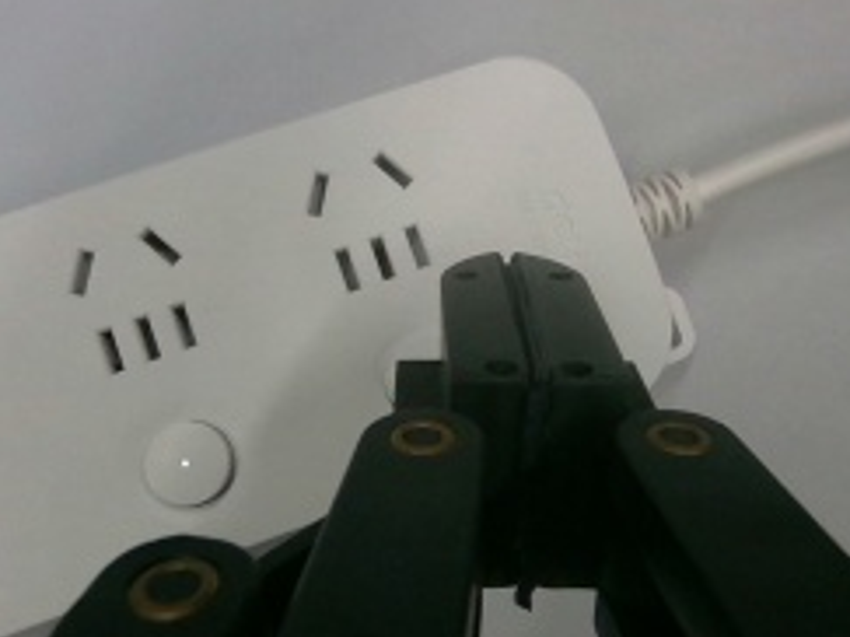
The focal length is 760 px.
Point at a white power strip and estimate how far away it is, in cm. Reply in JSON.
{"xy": [82, 379], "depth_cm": 12.8}
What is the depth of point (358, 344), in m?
0.132
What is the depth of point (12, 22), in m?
0.163
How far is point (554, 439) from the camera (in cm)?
8.2
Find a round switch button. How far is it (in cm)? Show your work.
Position in the image: (190, 453)
Edge pixels: (145, 463), (232, 463)
Size in pixels = 232 − 145 = 87 px
Actual size ≈ 1.5 cm
Depth = focal length × actual size / size in pixels = 760 × 1.5 / 87 = 13.1 cm
